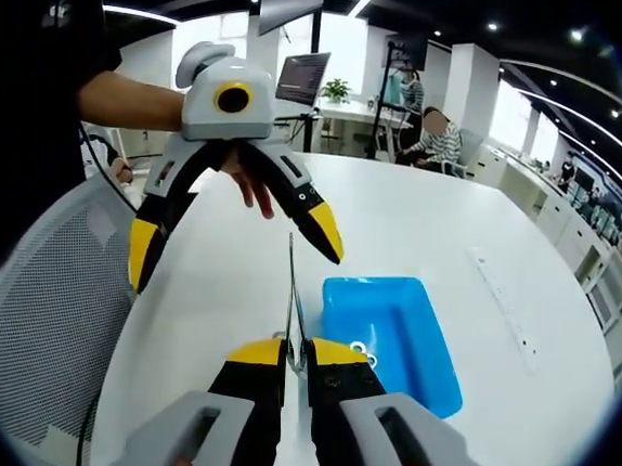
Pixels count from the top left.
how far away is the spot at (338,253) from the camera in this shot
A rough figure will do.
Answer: 18 cm
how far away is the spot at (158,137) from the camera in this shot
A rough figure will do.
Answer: 256 cm
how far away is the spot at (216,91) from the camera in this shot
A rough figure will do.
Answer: 13 cm
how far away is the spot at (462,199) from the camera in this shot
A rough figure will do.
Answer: 60 cm
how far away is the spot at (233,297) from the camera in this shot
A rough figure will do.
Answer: 27 cm
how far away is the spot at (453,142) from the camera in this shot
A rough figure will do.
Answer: 168 cm
